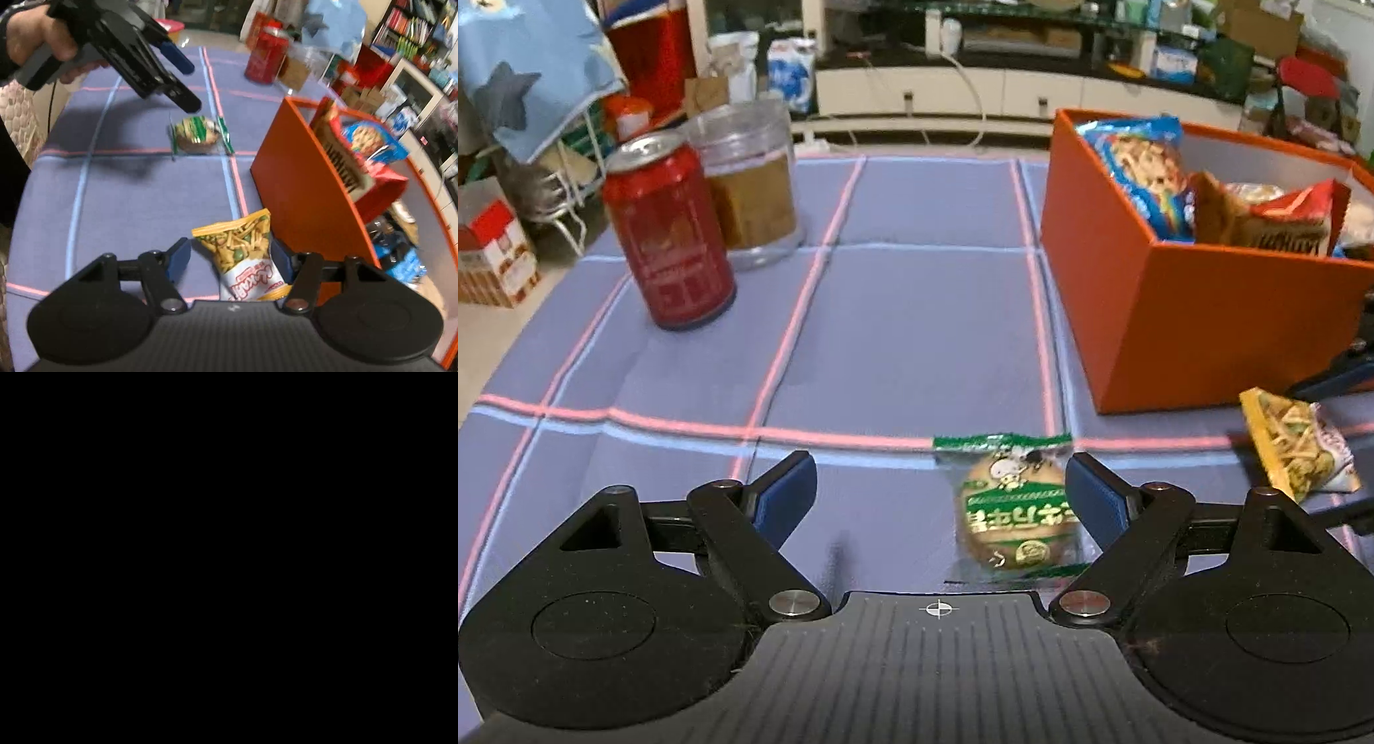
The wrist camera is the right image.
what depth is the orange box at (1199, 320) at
approximately 7.3 in
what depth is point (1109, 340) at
approximately 8.4 in
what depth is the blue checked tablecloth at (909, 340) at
approximately 11.0 in
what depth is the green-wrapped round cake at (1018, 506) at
approximately 7.3 in
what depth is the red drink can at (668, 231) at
approximately 9.5 in
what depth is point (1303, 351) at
approximately 7.8 in
